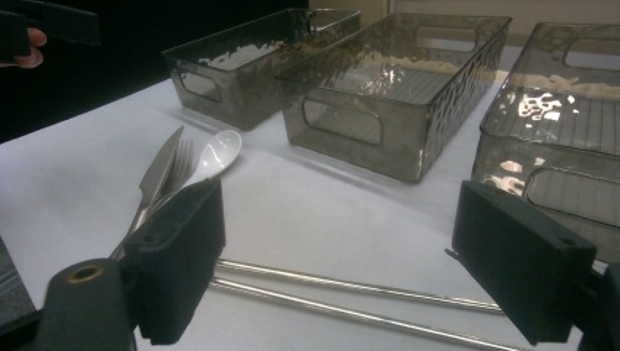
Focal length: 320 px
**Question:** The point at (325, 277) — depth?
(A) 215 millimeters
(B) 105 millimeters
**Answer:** (A)

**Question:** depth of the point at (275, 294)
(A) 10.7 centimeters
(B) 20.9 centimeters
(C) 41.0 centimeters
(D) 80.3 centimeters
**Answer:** (B)

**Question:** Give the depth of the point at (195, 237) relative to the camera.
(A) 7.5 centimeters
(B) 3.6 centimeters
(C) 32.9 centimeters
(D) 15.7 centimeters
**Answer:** (A)

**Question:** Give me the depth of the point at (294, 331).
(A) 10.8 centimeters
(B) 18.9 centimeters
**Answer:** (B)

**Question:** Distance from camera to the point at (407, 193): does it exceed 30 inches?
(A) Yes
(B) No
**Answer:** (B)

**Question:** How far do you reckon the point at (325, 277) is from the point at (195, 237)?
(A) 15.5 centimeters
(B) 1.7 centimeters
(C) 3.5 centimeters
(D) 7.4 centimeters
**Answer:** (A)

